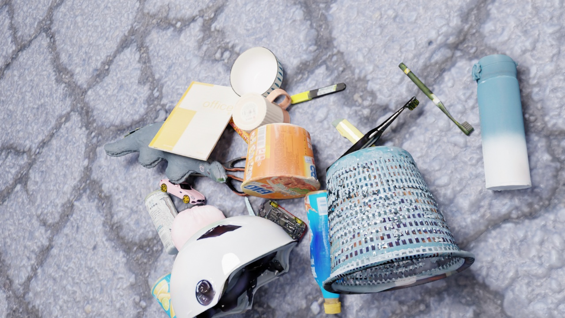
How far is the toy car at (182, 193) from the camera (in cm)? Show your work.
Edges: (160, 180), (205, 203)
True size: about 11.4 cm
Size in the image = sqrt((205 - 160)^2 + (203 - 180)^2) = 51 px
Focal length: about 410 px
Depth = focal length * true size / size in the image = 410 * 11.4 / 51 = 91.6 cm
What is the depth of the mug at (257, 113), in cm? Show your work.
Edges: (232, 117), (290, 102)
True size: about 12.4 cm
Size in the image = sqrt((290 - 232)^2 + (117 - 102)^2) = 60 px
Depth = focal length * true size / size in the image = 410 * 12.4 / 60 = 84.7 cm
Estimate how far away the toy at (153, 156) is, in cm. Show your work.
Edges: (124, 137), (226, 180)
True size: about 25.2 cm
Size in the image = sqrt((226 - 124)^2 + (180 - 137)^2) = 111 px
Depth = focal length * true size / size in the image = 410 * 25.2 / 111 = 93.1 cm
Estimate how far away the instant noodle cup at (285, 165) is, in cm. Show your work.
Edges: (241, 185), (320, 185)
True size: about 15.3 cm
Size in the image = 320 - 241 = 79 px
Depth = focal length * true size / size in the image = 410 * 15.3 / 79 = 79.4 cm
